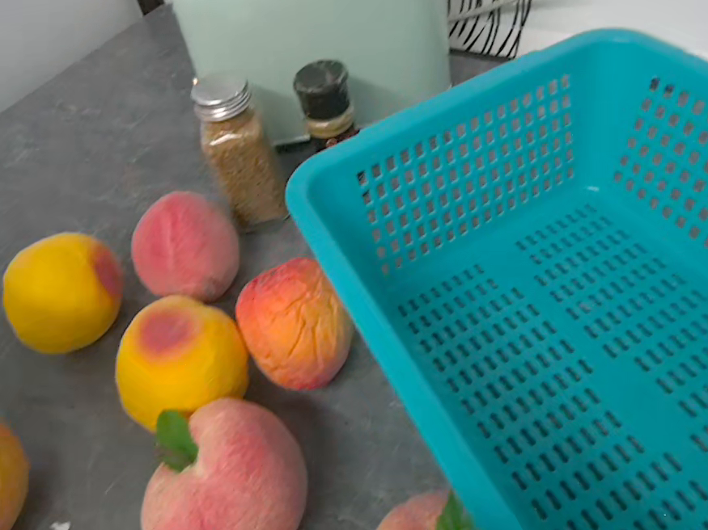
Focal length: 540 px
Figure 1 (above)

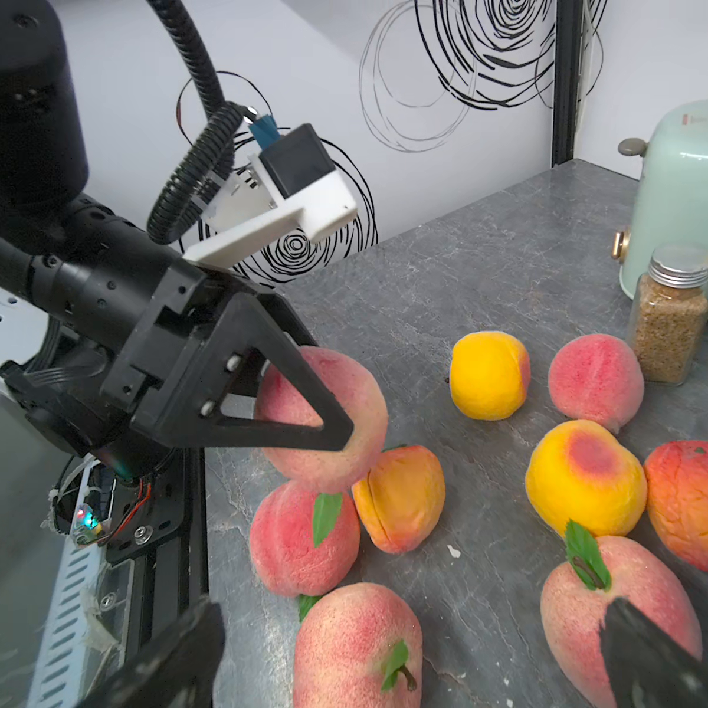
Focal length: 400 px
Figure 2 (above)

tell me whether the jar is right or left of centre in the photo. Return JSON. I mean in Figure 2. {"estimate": "right"}
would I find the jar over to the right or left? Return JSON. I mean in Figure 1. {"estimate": "left"}
